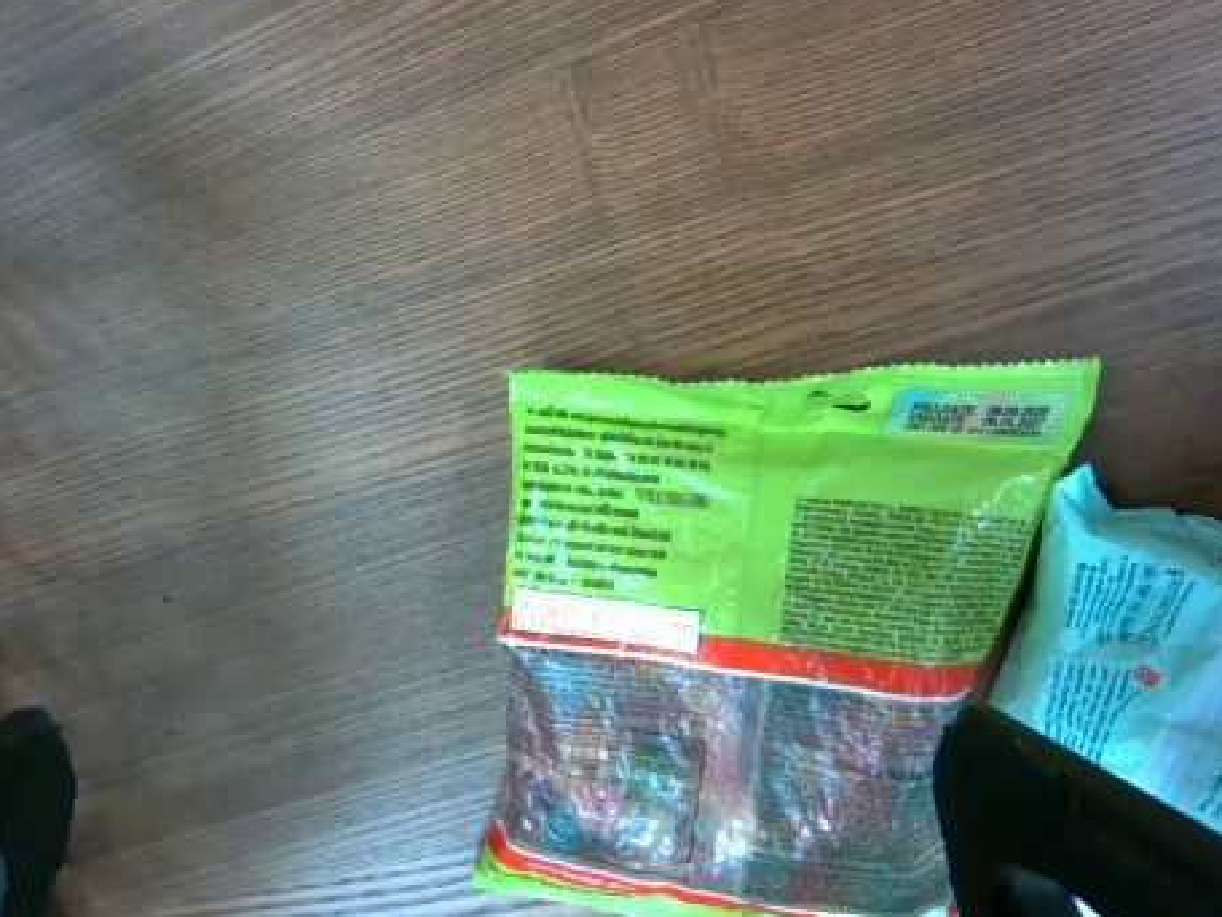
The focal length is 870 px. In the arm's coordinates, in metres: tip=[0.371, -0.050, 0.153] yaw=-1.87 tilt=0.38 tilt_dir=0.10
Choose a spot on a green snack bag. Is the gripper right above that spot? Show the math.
Green snack bag: pixel (770, 529)
Going straight down, the gripper lands at: (586, 525)
Gap right in the picture ~ 0.047 m
Gap up in the picture ~ 0.001 m
Picture right, in the arm's axes = (cos(yaw), sin(yaw)) = (cos(-1.87), sin(-1.87)) = (-0.295, -0.956)
Picture up, in the arm's axes = (-sin(yaw), cos(yaw)) = (0.956, -0.295)
Move = gap right * picture right + gap up * picture up = 0.047 * (-0.295, -0.956) + 0.001 * (0.956, -0.295) = (-0.013, -0.045) m
Target = tip + move = (0.371, -0.050) + (-0.013, -0.045) = (0.358, -0.095) m
Distance to move = sqrt((-0.013)**2 + (-0.045)**2) = 0.047 m
Lined up (within 0.02 m)? 0.047 >= 0.02, so no
